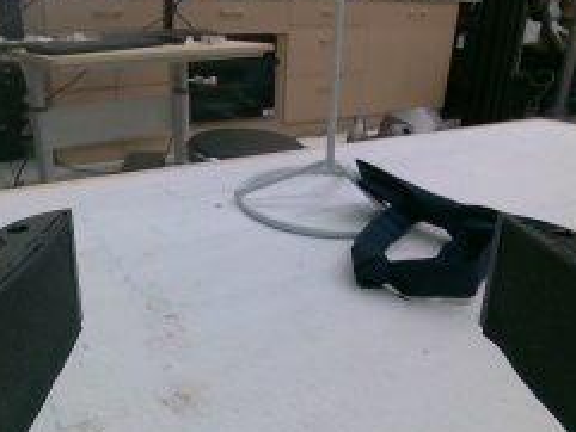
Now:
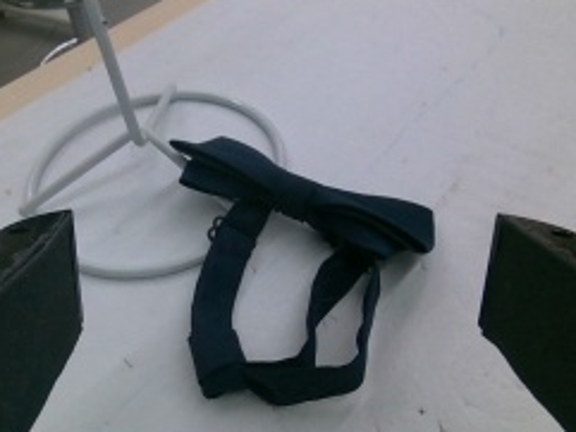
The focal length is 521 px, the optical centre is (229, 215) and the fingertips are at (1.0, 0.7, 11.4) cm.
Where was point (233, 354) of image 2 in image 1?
[382, 256]
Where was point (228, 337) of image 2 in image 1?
[380, 251]
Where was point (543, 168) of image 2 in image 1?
out of view
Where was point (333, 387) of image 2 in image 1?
[454, 287]
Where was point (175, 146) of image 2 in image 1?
[359, 164]
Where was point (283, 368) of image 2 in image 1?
[420, 265]
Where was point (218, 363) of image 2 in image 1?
[371, 257]
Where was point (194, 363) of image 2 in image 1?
[353, 261]
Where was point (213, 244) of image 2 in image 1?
[373, 220]
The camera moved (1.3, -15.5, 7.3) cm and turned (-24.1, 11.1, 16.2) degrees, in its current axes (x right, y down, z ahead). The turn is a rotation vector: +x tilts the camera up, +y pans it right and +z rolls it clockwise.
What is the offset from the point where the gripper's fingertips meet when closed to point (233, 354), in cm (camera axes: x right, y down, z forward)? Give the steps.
Match in image 1: (382, 256)
Lens distortion: small
Without the rotation = (382, 256) rotated by (24.1, -11.1, -16.2) degrees = (257, 2)
Shift in y = 2 − 354 = -352 px
Pixels from centre = 2 − 215 = -213 px
Depth = (focal length × move down − pixels from centre × move ahead) / shift = (521 × (-15.5) − (-213) × 7.3) / (-352) = (-8075.5 − (-1554.9)) / (-352) = -6520.6 / (-352) = 18.5 cm
Right of the camera = (x − centre x) × depth / focal length = (233 − 229) × 18.5 / 521 = 0.1 cm
Down from the camera = (y − centre y) × depth / focal length = (354 − 215) × 18.5 / 521 = 4.9 cm
Offset = (right, down, depth) − fingertips = (0.1, 4.9, 18.5) − (1.0, 0.7, 11.4) = (-0.9, 4.2, 7.1) cm
Between the fingers? no
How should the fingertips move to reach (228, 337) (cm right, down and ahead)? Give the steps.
Match in image 1: (380, 251)
Lens distortion: small
Without the rotation = (380, 251) rotated by (24.1, -11.1, -16.2) degrees = (254, -3)
Shift in y = -3 − 337 = -340 px
Pixels from centre = -3 − 215 = -218 px
Depth = (focal length × move down − pixels from centre × move ahead) / shift = (521 × (-15.5) − (-218) × 7.3) / (-340) = (-8075.5 − (-1591.4)) / (-340) = -6484.1 / (-340) = 19.1 cm
Right of the camera = (x − centre x) × depth / focal length = (228 − 229) × 19.1 / 521 = 0.0 cm
Down from the camera = (y − centre y) × depth / focal length = (337 − 215) × 19.1 / 521 = 4.5 cm
Offset = (right, down, depth) − fingertips = (0.0, 4.5, 19.1) − (1.0, 0.7, 11.4) = (-1.0, 3.8, 7.7) cm
Between the fingers? no
